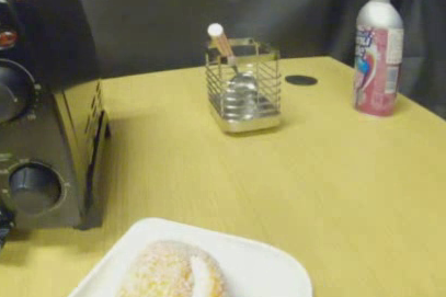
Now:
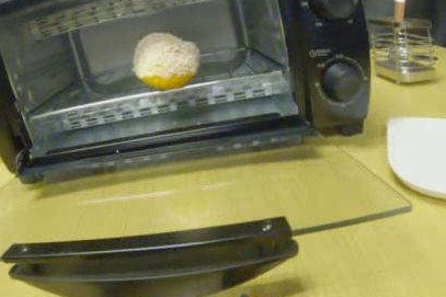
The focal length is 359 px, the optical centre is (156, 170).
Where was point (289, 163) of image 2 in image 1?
out of view
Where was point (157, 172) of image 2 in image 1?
out of view
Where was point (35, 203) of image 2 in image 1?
out of view
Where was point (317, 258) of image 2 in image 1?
out of view
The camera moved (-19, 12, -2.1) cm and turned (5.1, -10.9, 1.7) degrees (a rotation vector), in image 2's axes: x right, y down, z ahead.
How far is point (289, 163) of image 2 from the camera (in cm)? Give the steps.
Match in image 1: out of view, so can't triangulate
Depth by eye ≈ 28.6 cm
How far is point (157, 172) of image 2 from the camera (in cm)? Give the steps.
Match in image 1: out of view, so can't triangulate
Depth by eye ≈ 32.6 cm
